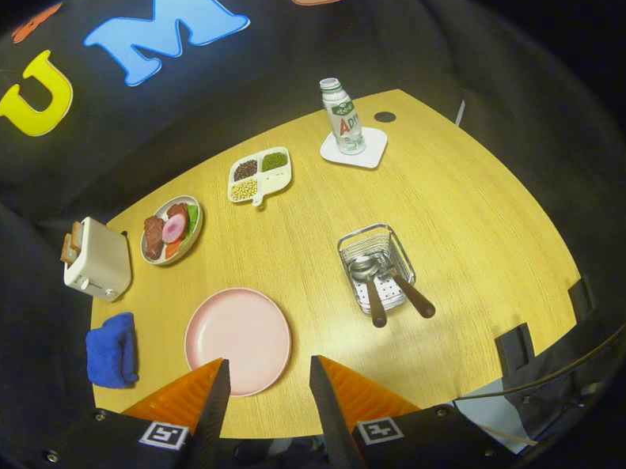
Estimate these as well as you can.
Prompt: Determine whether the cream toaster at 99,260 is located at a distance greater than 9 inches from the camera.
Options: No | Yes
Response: Yes

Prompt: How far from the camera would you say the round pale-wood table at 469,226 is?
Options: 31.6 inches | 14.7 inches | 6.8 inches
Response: 14.7 inches

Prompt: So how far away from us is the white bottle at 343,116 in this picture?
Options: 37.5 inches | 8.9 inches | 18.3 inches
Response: 18.3 inches

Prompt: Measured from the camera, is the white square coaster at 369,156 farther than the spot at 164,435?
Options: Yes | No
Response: Yes

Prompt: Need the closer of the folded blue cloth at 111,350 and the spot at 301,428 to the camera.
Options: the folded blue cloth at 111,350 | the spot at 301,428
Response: the spot at 301,428

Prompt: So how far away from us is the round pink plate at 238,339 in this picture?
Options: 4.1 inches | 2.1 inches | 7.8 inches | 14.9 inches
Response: 14.9 inches

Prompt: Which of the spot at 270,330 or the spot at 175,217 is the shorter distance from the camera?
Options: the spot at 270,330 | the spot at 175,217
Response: the spot at 270,330

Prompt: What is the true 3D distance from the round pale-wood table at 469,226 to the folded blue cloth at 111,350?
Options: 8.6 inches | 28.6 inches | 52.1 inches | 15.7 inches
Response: 28.6 inches

